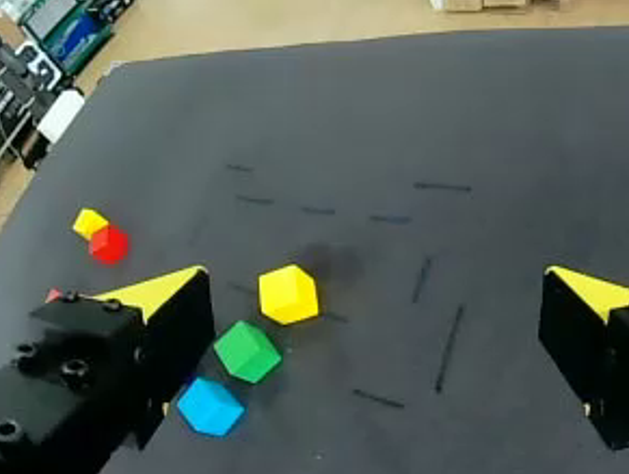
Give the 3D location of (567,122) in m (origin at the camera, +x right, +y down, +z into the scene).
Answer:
(0.188, -0.079, 0.296)

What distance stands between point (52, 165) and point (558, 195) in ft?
2.63

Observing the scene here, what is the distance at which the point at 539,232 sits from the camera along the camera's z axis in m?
0.27

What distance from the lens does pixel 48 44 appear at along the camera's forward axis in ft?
11.36

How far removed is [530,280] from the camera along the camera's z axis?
10.38 inches

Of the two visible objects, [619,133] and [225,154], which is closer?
[619,133]

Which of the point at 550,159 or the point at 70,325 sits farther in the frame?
the point at 550,159

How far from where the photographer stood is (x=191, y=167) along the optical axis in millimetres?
505

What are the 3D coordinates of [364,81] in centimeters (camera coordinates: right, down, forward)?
(4.8, -15.4, 43.4)

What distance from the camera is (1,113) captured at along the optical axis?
2945 millimetres

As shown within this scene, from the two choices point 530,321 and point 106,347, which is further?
point 530,321

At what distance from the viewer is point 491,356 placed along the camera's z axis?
0.26 meters

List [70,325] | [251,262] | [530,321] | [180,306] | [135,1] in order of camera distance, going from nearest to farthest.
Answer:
[70,325], [180,306], [530,321], [251,262], [135,1]

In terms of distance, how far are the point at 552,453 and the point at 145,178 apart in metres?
0.51

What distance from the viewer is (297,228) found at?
0.38m

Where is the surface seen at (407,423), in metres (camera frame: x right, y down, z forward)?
(0.051, 0.118, 0.264)

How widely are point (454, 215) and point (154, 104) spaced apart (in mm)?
503

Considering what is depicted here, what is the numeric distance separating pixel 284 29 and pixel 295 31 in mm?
98

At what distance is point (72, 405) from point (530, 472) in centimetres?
23.7

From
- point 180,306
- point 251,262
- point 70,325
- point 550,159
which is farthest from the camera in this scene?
point 251,262

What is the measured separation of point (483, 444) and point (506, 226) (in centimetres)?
14.6

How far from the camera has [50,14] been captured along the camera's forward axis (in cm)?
356.6

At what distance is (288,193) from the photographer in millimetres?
409
